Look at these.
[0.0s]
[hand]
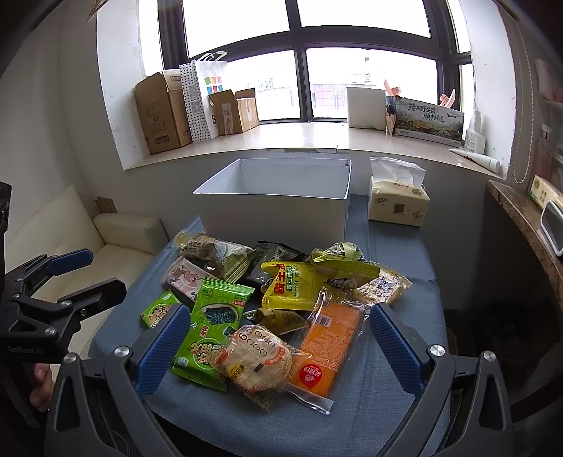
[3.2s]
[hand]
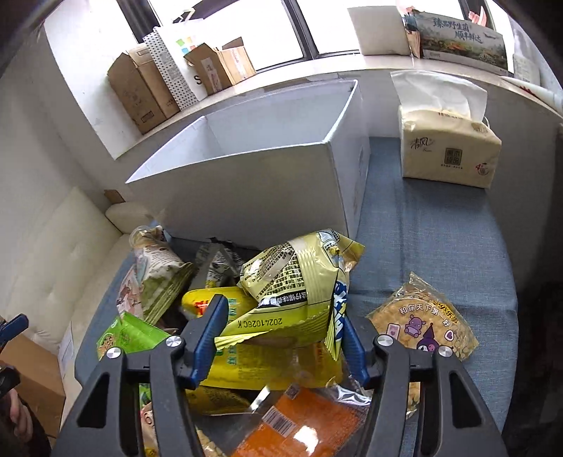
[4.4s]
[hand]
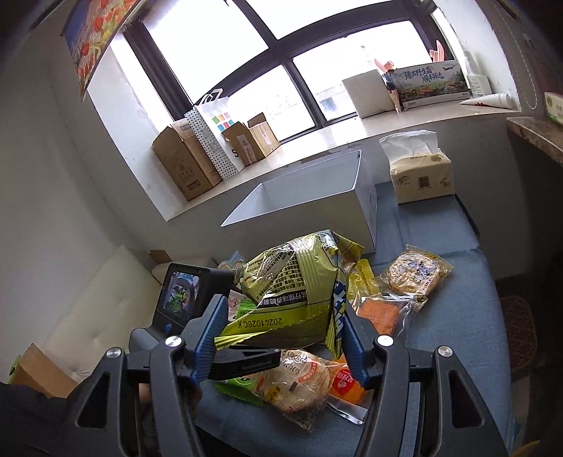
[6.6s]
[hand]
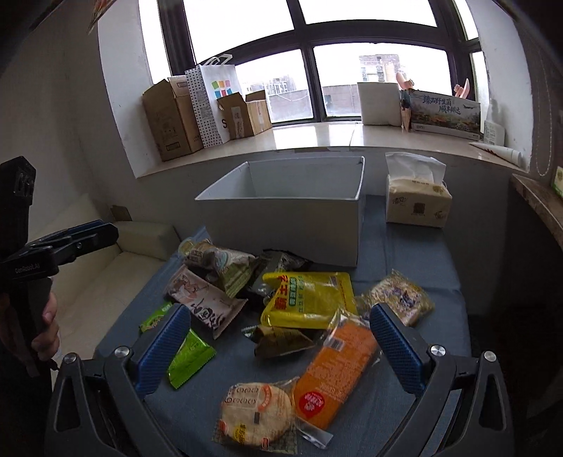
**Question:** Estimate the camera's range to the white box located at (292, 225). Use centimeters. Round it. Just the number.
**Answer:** 33

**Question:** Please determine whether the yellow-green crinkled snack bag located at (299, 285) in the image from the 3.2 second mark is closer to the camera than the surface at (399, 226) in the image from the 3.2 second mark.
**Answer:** yep

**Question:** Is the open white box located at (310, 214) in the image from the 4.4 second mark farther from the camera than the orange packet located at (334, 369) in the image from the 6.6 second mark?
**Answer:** yep

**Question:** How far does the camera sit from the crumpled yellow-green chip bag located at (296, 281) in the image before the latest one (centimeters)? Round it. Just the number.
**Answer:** 10

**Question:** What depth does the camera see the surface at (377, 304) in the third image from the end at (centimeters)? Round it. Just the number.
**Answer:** 16

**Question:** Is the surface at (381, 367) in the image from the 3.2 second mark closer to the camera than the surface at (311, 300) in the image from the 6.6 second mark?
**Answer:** yep

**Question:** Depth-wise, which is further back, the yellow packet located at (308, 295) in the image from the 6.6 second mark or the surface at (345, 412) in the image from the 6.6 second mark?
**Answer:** yellow packet located at (308, 295) in the image from the 6.6 second mark

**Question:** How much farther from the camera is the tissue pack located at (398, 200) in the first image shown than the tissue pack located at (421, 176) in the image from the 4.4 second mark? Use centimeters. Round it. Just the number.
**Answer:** 7

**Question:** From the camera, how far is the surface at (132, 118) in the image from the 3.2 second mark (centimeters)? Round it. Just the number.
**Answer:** 70

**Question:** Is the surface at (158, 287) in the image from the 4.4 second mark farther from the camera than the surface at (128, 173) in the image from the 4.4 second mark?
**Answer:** yep

